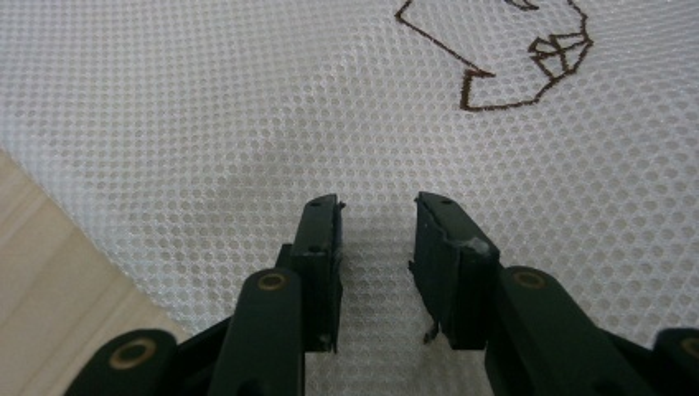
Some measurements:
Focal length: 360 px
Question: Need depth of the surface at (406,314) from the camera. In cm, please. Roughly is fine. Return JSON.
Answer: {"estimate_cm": 12}

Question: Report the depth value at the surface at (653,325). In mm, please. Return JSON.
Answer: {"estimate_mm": 111}

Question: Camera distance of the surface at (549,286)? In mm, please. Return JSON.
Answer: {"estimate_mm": 64}

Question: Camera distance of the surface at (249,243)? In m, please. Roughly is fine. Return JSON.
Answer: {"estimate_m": 0.13}

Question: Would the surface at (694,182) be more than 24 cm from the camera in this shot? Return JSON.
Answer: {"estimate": false}

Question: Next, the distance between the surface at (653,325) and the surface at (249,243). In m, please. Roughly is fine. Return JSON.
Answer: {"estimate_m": 0.14}

